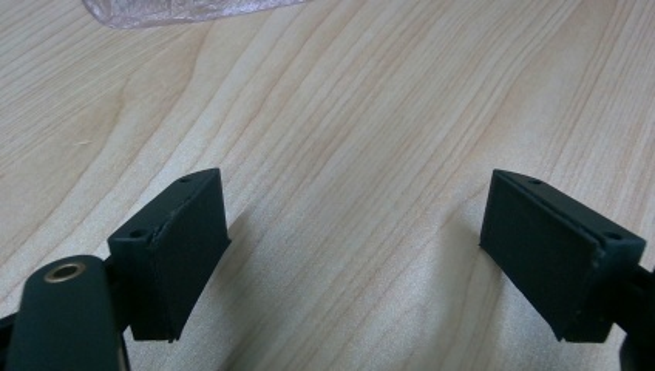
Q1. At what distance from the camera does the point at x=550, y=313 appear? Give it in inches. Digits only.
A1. 2.8

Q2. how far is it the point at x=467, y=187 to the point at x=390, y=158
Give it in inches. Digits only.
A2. 1.1

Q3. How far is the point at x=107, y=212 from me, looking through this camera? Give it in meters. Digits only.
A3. 0.105

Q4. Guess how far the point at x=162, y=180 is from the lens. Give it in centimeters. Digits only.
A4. 11.0

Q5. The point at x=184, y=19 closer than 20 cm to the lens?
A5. yes

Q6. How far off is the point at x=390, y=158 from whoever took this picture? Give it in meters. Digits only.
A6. 0.114

